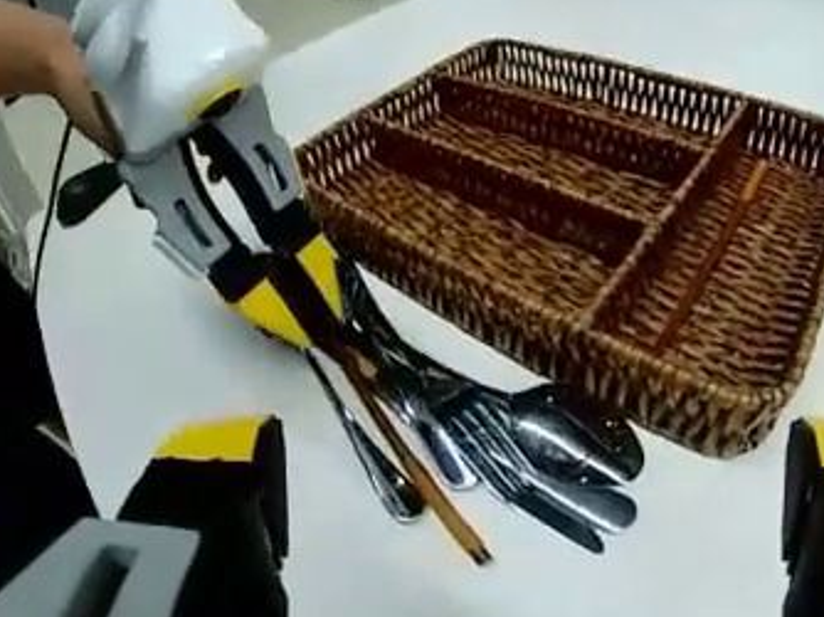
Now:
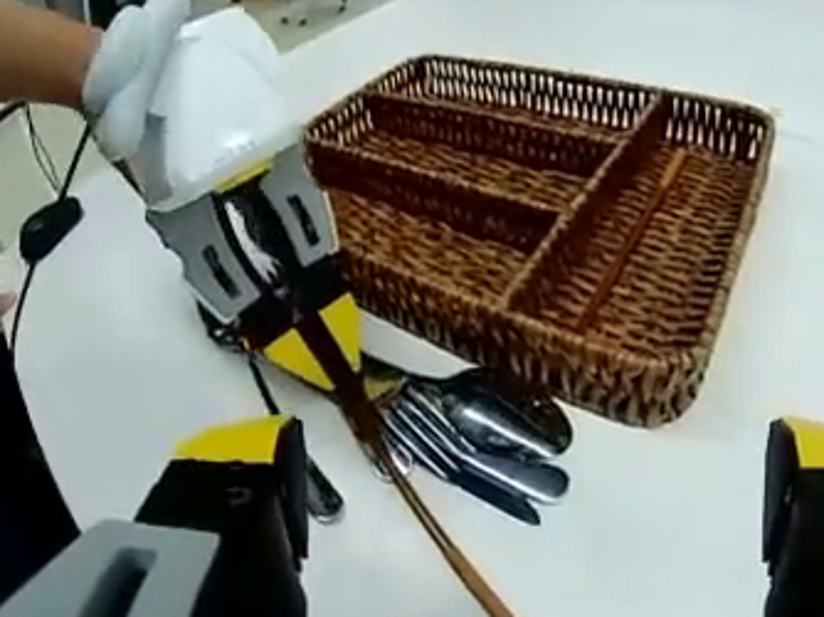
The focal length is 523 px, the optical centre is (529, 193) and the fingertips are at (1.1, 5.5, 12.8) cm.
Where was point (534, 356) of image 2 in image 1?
[613, 376]
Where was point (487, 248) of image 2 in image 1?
[561, 251]
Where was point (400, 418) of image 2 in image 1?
[459, 430]
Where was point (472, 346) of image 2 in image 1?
[544, 359]
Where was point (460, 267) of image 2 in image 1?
[531, 271]
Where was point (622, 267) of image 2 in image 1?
[703, 284]
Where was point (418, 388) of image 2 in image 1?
[481, 399]
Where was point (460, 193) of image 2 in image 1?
[537, 192]
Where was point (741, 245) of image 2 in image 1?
out of view
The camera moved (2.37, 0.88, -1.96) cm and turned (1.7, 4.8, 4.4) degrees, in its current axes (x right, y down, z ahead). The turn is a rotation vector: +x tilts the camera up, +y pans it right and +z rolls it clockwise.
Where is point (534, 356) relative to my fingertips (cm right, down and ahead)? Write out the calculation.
Same point in image 1: (613, 376)
Lens distortion: too large to triangulate
Estimated depth ≈ 24.7 cm
Right of the camera ≈ 0.2 cm
Down from the camera ≈ 8.0 cm
Offset = (right, down, depth) - fingertips = (0.2, 8.0, 24.7) - (1.1, 5.5, 12.8) = (-0.9, 2.5, 11.9) cm
Would closing now pinch that exact spot? no
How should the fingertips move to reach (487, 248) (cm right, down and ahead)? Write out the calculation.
Same point in image 1: (561, 251)
Lens distortion: small
Without the rotation = (561, 251) rotated by (-1.7, -4.8, -4.4) degrees = (522, 266)
Parallax in x = 522 - 487 = 35 px
Pixels from centre = 522 - 529 = -7 px
Depth = (focal length * move right - pixels from centre * move ahead) / parallax = (523 * 2.37 - (-7) * (-1.96)) / 35 = (1239.51 - 13.72) / 35 = 1225.79 / 35 = 35.0 cm
Right of the camera = (x - centre x) * depth / focal length = (487 - 529) * 35.0 / 523 = -2.8 cm
Down from the camera = (y - centre y) * depth / focal length = (248 - 193) * 35.0 / 523 = 3.7 cm
Offset = (right, down, depth) - fingertips = (-2.8, 3.7, 35.0) - (1.1, 5.5, 12.8) = (-3.9, -1.8, 22.2) cm
Would closing now pinch that exact spot? no
